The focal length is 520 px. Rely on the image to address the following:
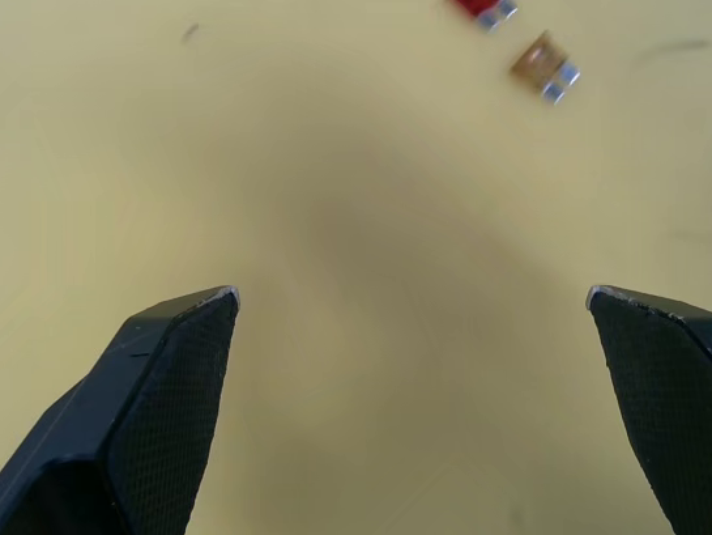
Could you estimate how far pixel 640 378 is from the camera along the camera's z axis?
8.4 cm

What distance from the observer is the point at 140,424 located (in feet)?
0.208

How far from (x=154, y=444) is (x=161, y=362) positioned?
10 millimetres

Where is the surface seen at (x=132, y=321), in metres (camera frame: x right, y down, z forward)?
(-0.033, 0.008, 0.076)

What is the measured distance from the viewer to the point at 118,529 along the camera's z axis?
2.40 inches

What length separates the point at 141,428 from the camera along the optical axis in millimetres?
64

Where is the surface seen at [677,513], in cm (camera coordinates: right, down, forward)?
(4.6, 3.5, 7.2)

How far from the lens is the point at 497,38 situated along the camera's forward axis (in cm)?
17.3

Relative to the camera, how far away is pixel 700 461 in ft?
0.220

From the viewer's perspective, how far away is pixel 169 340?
7.2 cm

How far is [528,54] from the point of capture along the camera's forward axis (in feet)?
0.567

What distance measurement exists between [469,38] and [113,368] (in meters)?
0.155

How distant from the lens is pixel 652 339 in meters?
0.081

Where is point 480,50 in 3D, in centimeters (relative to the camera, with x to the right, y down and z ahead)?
(4.1, -7.2, 17.1)
